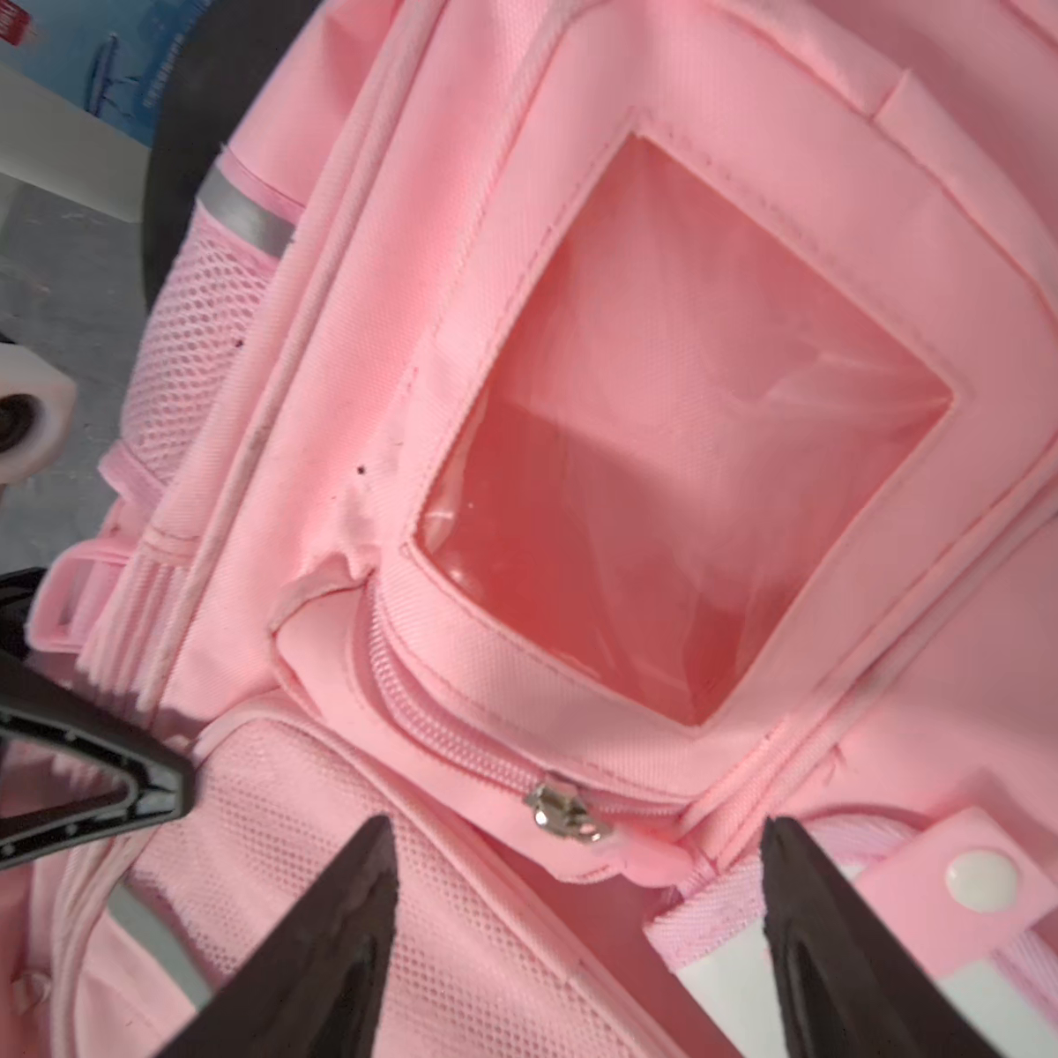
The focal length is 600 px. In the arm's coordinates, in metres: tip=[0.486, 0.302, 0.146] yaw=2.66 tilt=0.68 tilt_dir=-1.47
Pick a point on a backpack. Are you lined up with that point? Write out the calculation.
Backpack: pixel (996, 244)
Going straight down, the gripper lands at: (647, 776)
Gap right in the image: about 0.065 m
Gap up in the image: about 0.092 m
Image right, in the arm's axes = (cos(yaw), sin(yaw)) = (cos(2.66), sin(2.66)) = (-0.886, 0.463)
Image up, in the arm's axes = (-sin(yaw), cos(yaw)) = (-0.463, -0.886)
Move = gap right * image right + gap up * image up = 0.065 * (-0.886, 0.463) + 0.092 * (-0.463, -0.886) = (-0.100, -0.051) m
Goal = tip + move = (0.486, 0.302) + (-0.100, -0.051) = (0.386, 0.251) m
Length of the move = sqrt((-0.100)^2 + (-0.051)^2) = 0.112 m
Lined up (within 0.02 m)? 0.112 >= 0.02, so no
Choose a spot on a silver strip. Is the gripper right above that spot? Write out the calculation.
Silver strip: pixel (256, 226)
Going straight down, the gripper lands at: (647, 776)
Gap right in the image: about -0.087 m
Gap up in the image: about 0.119 m
Image right, in the arm's axes = (cos(yaw), sin(yaw)) = (cos(2.66), sin(2.66)) = (-0.886, 0.463)
Image up, in the arm's axes = (-sin(yaw), cos(yaw)) = (-0.463, -0.886)
Move = gap right * image right + gap up * image up = -0.087 * (-0.886, 0.463) + 0.119 * (-0.463, -0.886) = (0.022, -0.146) m
Goal = tip + move = (0.486, 0.302) + (0.022, -0.146) = (0.508, 0.156) m
Length of the move = sqrt(0.022^2 + (-0.146)^2) = 0.148 m
Lined up (within 0.02 m)? 0.148 >= 0.02, so no
